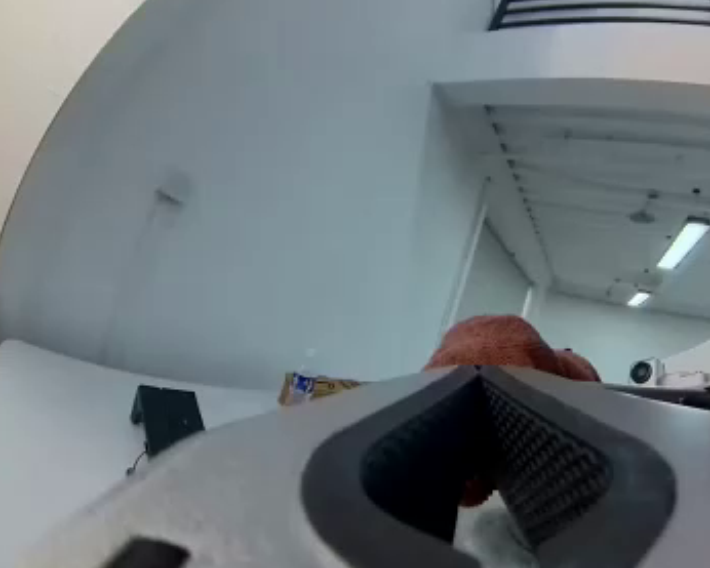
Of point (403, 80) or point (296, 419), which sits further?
point (403, 80)

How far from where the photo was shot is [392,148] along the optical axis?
1.440 metres

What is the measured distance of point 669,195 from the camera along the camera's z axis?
1525 mm

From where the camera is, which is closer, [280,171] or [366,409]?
[366,409]

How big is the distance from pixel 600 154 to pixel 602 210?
926 millimetres

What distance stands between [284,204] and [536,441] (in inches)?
45.12

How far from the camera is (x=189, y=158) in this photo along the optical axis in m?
0.864

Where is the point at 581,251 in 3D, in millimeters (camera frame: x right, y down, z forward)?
(2929, -332, 3323)

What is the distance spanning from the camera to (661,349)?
3.670m

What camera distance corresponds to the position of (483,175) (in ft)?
7.458

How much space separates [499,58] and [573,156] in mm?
1048

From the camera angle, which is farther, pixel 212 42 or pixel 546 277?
pixel 546 277

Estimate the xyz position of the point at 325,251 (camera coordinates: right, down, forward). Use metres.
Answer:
(-0.124, -0.132, 1.327)

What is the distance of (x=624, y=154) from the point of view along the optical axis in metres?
1.435

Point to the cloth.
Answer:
(503, 345)

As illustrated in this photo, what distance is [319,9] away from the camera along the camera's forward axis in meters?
0.917

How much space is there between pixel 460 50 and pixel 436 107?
406mm

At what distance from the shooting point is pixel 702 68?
0.551 meters
